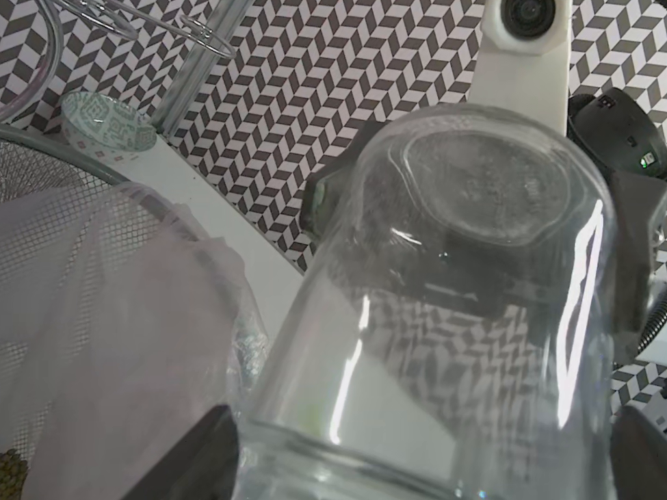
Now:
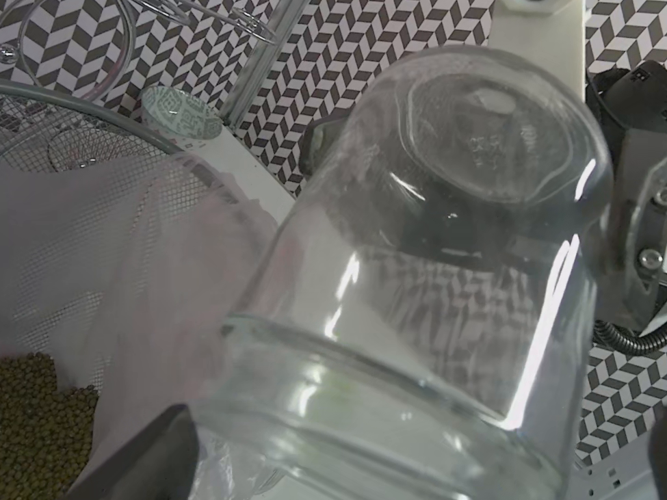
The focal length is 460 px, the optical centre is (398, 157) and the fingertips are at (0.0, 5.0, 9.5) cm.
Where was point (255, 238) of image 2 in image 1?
[221, 281]
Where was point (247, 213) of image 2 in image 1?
[210, 253]
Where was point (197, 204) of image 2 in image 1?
[147, 241]
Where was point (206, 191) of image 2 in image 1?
[159, 226]
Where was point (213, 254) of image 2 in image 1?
[172, 301]
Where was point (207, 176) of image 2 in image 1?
[159, 209]
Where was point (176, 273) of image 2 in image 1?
[122, 320]
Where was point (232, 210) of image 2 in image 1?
[191, 249]
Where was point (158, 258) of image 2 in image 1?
[99, 303]
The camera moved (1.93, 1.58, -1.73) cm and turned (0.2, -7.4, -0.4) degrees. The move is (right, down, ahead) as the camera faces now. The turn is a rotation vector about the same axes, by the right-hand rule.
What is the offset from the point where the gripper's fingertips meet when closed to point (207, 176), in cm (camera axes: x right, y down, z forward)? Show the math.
In image 1: (159, 209)
Lens distortion: small, but non-square pixels can throw off triangulation
Depth by eye ≈ 30.6 cm
Right of the camera = (x - centre x) × depth / focal length = (207 - 398) × 30.6 / 460 = -12.7 cm
Down from the camera = (y - centre y) × depth / focal length = (176 - 157) × 30.6 / 460 = 1.3 cm
From the fingertips = (right, down, depth) - fingertips = (-12.7, 1.3, 30.6) - (0.0, 5.0, 9.5) = (-12.7, -3.7, 21.1) cm
Between the fingers? no
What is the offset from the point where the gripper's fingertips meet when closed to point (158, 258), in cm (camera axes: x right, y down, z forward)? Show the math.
In image 1: (99, 303)
Lens distortion: small, but non-square pixels can throw off triangulation
Depth by eye ≈ 30.7 cm
Right of the camera ≈ -16.2 cm
Down from the camera ≈ 6.4 cm
From the fingertips = (right, down, depth) - fingertips = (-16.2, 6.4, 30.7) - (0.0, 5.0, 9.5) = (-16.2, 1.4, 21.2) cm
Between the fingers? no
